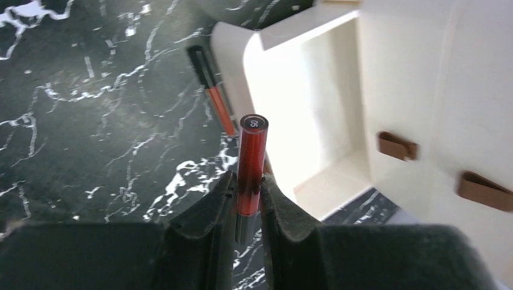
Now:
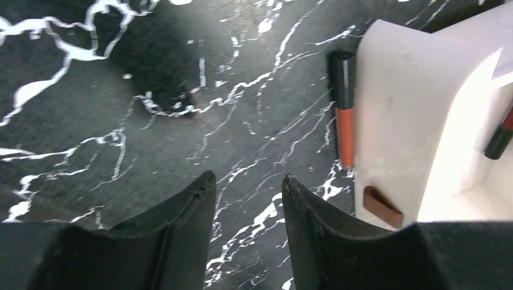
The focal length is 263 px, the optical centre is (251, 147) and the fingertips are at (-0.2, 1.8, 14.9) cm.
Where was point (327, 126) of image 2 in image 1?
[205, 104]
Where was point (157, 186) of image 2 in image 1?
[71, 161]
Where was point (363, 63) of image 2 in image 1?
[215, 54]
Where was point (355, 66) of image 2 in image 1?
[213, 57]
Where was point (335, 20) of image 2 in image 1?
[185, 24]
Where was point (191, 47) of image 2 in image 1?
[75, 48]
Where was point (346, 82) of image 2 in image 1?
[204, 67]
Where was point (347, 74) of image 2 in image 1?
[202, 62]
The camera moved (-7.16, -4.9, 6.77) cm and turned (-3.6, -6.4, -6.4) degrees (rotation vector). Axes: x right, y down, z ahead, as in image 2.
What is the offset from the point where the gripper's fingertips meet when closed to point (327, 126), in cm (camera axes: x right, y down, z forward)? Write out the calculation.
Same point in image 1: (205, 104)
Lens distortion: small
Without the rotation = (205, 104) rotated by (3.6, 6.4, 6.4) degrees = (240, 84)
Parallax in x = 240 − 327 = -87 px
Pixels from centre = 240 − 251 = -11 px
Depth = (focal length × move right − pixels from centre × move ahead) / parallax = (263 × (-7.16) − (-11) × 6.77) / (-87) = (-1883.08 − (-74.47)) / (-87) = -1808.61 / (-87) = 20.8 cm
Right of the camera = (x − centre x) × depth / focal length = (327 − 251) × 20.8 / 263 = 6.0 cm
Down from the camera = (y − centre y) × depth / focal length = (126 − 147) × 20.8 / 263 = -1.7 cm
From the fingertips = (right, down, depth) − fingertips = (6.0, -1.7, 20.8) − (-0.2, 1.8, 14.9) = (6.2, -3.5, 5.9) cm
If I closed now, would that point be between the fingertips? no
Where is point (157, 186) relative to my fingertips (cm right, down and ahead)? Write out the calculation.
Same point in image 1: (71, 161)
Lens distortion: small
Without the rotation = (71, 161) rotated by (3.6, 6.4, 6.4) degrees = (112, 127)
Parallax in y = 127 − 186 = -59 px
Pixels from centre = 127 − 147 = -20 px
Depth = (focal length × move down − pixels from centre × move ahead) / parallax = (263 × (-4.9) − (-20) × 6.77) / (-59) = (-1288.7 − (-135.4)) / (-59) = -1153.3 / (-59) = 19.5 cm
Right of the camera = (x − centre x) × depth / focal length = (157 − 251) × 19.5 / 263 = -7.0 cm
Down from the camera = (y − centre y) × depth / focal length = (186 − 147) × 19.5 / 263 = 2.9 cm
From the fingertips = (right, down, depth) − fingertips = (-7.0, 2.9, 19.5) − (-0.2, 1.8, 14.9) = (-6.8, 1.1, 4.6) cm
If I closed now, would that point be between the fingertips? no
